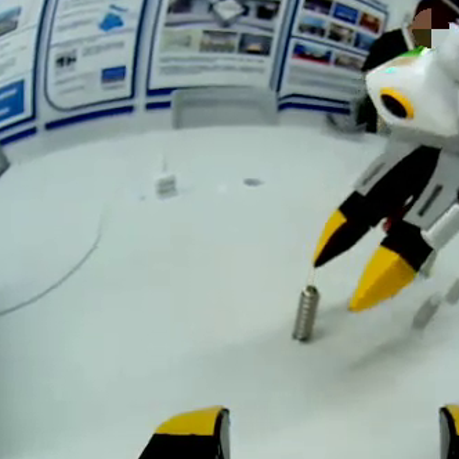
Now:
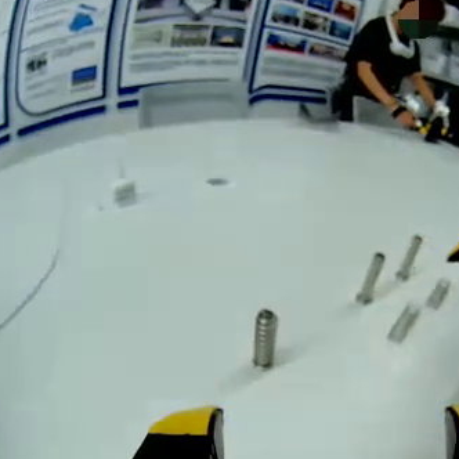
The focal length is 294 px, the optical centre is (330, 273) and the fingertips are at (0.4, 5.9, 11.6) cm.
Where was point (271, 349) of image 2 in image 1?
[310, 324]
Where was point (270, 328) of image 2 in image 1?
[313, 302]
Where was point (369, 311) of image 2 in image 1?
[395, 301]
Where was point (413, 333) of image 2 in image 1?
[433, 324]
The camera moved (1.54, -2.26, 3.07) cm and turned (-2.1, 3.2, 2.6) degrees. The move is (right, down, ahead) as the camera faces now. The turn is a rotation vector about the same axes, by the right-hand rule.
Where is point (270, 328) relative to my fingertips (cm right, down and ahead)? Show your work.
Match in image 1: (313, 302)
Lens distortion: small
With the camera's turn undone = (313, 302) rotated by (2.1, -3.2, -2.6) degrees = (298, 292)
Parallax in y = 292 - 328 = -36 px
Pixels from centre = 292 - 273 = 19 px
Depth = (focal length × move down - pixels from centre × move ahead) / parallax = (294 × (-2.26) - 19 × 3.07) / (-36) = (-664.44 - 58.33) / (-36) = -722.77 / (-36) = 20.1 cm
Right of the camera = (x - centre x) × depth / focal length = (270 - 330) × 20.1 / 294 = -4.1 cm
Down from the camera = (y - centre y) × depth / focal length = (328 - 273) × 20.1 / 294 = 3.8 cm
Offset = (right, down, depth) - fingertips = (-4.1, 3.8, 20.1) - (0.4, 5.9, 11.6) = (-4.5, -2.1, 8.5) cm
Would the fingertips close on that exact spot? no
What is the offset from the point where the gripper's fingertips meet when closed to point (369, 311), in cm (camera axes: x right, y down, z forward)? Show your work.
Match in image 1: (395, 301)
Lens distortion: small
With the camera's turn undone = (395, 301) rotated by (2.1, -3.2, -2.6) degrees = (379, 287)
Parallax in y = 287 - 311 = -24 px
Pixels from centre = 287 - 273 = 14 px
Depth = (focal length × move down - pixels from centre × move ahead) / parallax = (294 × (-2.26) - 14 × 3.07) / (-24) = (-664.44 - 42.98) / (-24) = -707.42 / (-24) = 29.5 cm
Right of the camera = (x - centre x) × depth / focal length = (369 - 330) × 29.5 / 294 = 3.9 cm
Down from the camera = (y - centre y) × depth / focal length = (311 - 273) × 29.5 / 294 = 3.8 cm
Offset = (right, down, depth) - fingertips = (3.9, 3.8, 29.5) - (0.4, 5.9, 11.6) = (3.5, -2.1, 17.9) cm
Would the fingertips close on that exact spot? no
